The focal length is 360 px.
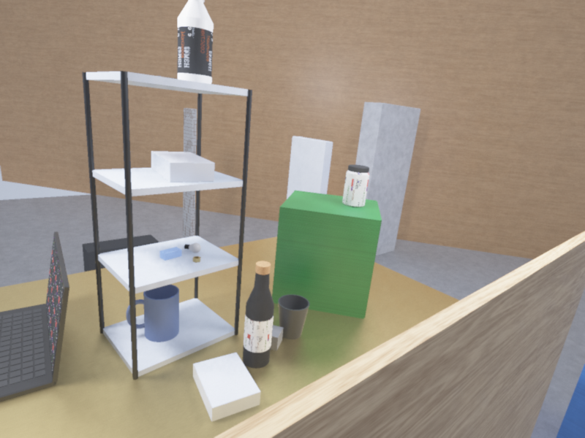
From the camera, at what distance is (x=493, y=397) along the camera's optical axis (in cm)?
58.8

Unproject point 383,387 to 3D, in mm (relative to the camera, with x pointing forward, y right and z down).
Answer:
(303, 78, 144)

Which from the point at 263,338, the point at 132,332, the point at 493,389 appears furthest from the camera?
the point at 263,338

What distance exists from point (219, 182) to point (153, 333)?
0.374 meters

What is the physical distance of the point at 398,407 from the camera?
0.336 meters

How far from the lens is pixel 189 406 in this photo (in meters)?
0.652

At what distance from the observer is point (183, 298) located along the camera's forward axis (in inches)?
39.68

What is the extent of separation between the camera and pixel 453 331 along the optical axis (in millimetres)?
375

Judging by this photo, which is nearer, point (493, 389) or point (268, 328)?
point (493, 389)

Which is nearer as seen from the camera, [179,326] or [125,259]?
[125,259]

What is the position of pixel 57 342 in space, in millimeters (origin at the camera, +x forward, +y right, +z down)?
(648, -428, 225)

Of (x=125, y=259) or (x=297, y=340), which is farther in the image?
(x=297, y=340)

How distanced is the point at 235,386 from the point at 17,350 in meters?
0.463

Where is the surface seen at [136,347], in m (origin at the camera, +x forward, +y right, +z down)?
(0.683, -0.300, 0.246)

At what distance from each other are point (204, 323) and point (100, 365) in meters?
0.235

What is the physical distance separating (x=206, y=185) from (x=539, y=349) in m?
0.760

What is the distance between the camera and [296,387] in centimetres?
72.0

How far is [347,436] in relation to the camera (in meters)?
0.285

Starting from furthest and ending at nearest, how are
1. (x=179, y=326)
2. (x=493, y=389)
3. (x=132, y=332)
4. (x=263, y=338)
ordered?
(x=179, y=326) → (x=263, y=338) → (x=132, y=332) → (x=493, y=389)

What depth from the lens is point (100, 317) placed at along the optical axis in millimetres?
814

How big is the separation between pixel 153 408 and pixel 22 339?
364mm

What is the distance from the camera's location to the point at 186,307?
943mm

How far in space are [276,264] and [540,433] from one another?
5.088ft
